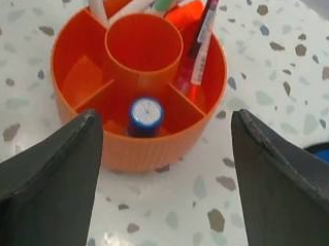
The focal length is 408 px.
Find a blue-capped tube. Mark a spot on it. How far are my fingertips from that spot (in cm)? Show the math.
Where the fingertips would meet: at (165, 119), depth: about 14.9 cm
Blue-capped tube: at (146, 115), depth: about 31.7 cm
Forward = object depth - fingertip depth = 31.7 - 14.9 = 16.8 cm
Right of the fingertips: about -1.7 cm
Down from the fingertips: about 1.8 cm
Straight-line distance = sqrt(forward^2 + right^2 + down^2) = sqrt(16.8^2 + (-1.7)^2 + 1.8^2) = 17.0 cm
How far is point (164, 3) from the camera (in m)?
0.34
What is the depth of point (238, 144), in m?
0.14
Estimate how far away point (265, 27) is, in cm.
50.6
